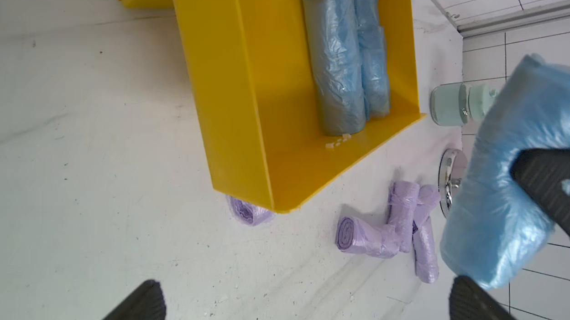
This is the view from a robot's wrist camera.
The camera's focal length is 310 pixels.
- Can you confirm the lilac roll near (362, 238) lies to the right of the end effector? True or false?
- true
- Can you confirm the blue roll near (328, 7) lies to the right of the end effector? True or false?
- true
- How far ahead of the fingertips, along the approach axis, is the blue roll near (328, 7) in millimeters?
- ~175 mm
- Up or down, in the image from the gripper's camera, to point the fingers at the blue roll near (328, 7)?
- up
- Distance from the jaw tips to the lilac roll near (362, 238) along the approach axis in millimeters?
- ~208 mm
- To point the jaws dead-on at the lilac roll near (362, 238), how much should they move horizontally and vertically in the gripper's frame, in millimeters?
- right 78 mm, down 206 mm
